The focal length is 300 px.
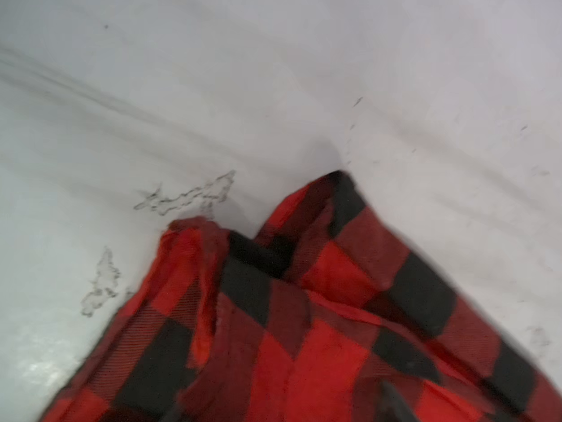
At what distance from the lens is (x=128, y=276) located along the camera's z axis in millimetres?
139

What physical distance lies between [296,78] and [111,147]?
9.5 centimetres

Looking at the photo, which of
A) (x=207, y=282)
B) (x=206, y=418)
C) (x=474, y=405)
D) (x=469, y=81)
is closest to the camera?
(x=206, y=418)

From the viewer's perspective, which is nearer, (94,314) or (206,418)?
(206,418)

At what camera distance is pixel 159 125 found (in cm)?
14.5

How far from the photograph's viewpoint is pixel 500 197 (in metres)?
0.197

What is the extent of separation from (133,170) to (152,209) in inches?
0.71

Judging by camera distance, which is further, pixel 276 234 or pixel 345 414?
pixel 276 234

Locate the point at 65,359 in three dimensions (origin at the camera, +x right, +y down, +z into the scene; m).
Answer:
(-0.092, 0.060, 0.131)

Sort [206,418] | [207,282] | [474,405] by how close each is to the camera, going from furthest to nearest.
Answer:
[474,405], [207,282], [206,418]

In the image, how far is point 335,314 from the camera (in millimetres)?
132

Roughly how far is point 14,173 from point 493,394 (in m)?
0.260

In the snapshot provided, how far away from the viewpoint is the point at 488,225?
19.3cm

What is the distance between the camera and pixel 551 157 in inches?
8.27

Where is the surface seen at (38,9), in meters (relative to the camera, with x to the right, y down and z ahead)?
(-0.101, -0.078, 0.136)

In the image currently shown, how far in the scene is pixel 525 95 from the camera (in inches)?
8.08

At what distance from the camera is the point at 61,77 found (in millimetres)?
137

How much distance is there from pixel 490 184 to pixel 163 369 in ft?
0.712

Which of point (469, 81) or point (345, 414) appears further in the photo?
point (469, 81)

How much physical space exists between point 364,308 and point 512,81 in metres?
0.181

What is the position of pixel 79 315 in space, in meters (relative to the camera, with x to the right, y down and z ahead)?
(-0.087, 0.043, 0.134)

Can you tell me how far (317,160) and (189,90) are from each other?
0.071m

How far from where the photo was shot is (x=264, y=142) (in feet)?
0.516
